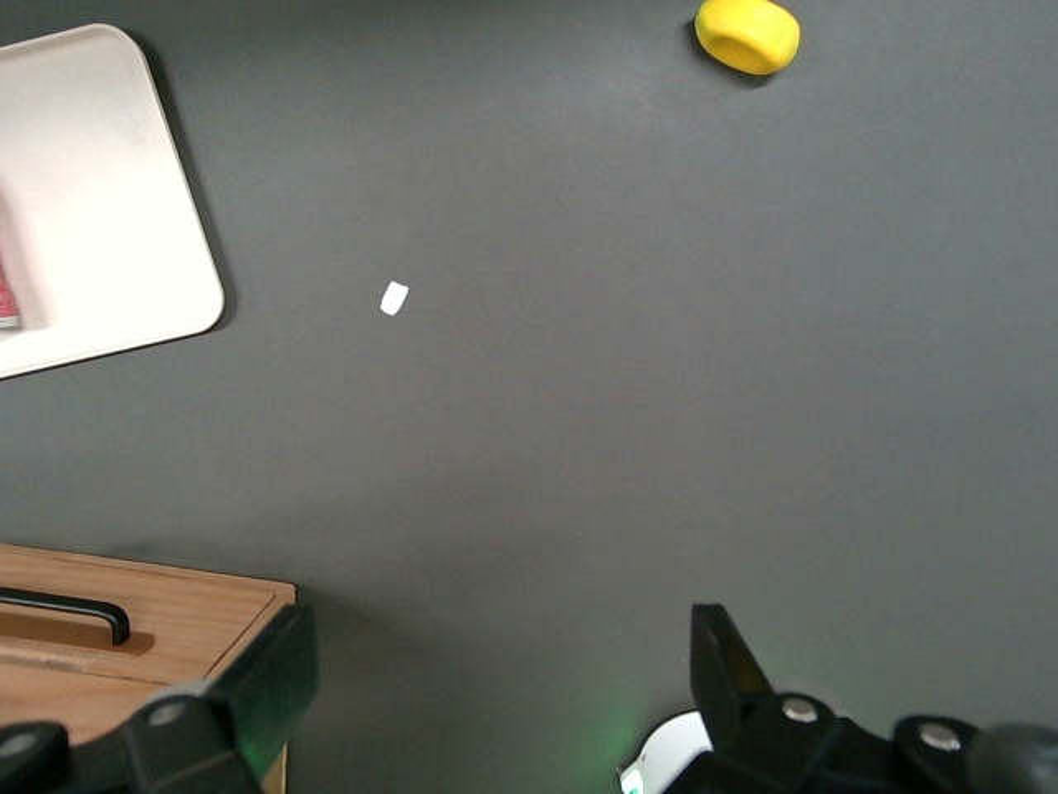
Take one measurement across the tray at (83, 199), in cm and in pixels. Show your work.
Actual size ≈ 27.4 cm
Edge pixels: (44, 37), (116, 351)
Apparent size = √((116 − 44)² + (351 − 37)²) = 322 px
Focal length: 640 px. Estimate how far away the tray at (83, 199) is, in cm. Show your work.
Depth = focal length × actual size ÷ apparent size = 640 × 27.4 ÷ 322 = 54.5 cm
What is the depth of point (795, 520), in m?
0.641
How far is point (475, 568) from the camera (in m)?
0.652
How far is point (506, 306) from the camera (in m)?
0.596
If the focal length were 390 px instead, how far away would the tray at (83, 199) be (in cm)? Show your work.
Depth = focal length × actual size ÷ apparent size = 390 × 27.4 ÷ 322 = 33.2 cm
